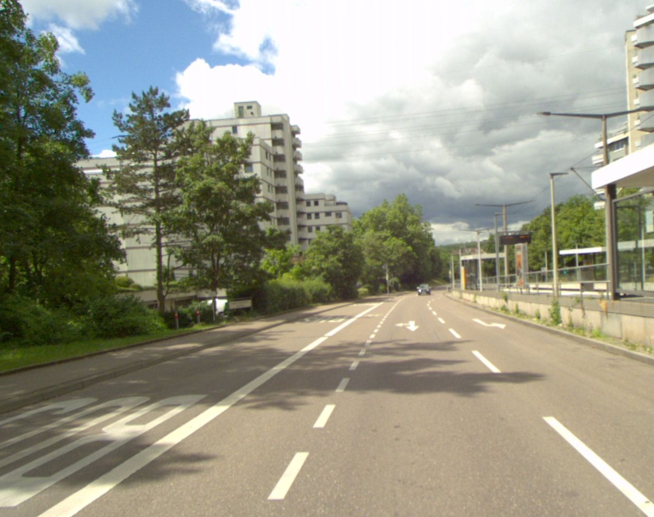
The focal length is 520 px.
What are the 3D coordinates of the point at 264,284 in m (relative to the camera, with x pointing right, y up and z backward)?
(-3.14, -1.46, -29.12)

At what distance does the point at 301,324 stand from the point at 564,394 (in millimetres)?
17683

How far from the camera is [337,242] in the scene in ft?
165

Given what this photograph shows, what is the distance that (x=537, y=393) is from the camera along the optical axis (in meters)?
7.17

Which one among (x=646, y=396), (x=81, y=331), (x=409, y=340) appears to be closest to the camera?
(x=646, y=396)

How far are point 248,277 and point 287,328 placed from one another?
15.8 ft

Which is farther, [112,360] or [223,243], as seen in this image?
[223,243]

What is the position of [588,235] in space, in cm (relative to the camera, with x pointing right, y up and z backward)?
(3221, 287, -5935)

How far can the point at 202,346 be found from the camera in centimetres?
1533

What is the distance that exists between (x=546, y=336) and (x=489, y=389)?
25.8 feet

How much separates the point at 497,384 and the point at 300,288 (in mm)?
28181

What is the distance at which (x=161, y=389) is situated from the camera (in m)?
9.48

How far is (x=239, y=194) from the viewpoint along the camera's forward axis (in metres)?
26.4

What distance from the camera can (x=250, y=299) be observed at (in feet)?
97.4

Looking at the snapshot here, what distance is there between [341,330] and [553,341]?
28.4 ft

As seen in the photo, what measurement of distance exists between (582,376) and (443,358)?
338cm

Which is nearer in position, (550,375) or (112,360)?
(550,375)

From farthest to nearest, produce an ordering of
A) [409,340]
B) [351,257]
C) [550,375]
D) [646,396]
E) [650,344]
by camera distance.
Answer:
[351,257] → [409,340] → [650,344] → [550,375] → [646,396]

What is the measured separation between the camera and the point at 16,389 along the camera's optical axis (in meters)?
9.62

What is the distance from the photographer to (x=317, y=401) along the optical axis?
24.9 feet

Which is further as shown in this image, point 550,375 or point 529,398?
point 550,375

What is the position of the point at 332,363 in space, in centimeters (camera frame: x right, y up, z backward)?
(20, -232, -1126)

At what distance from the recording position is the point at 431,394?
24.9 feet
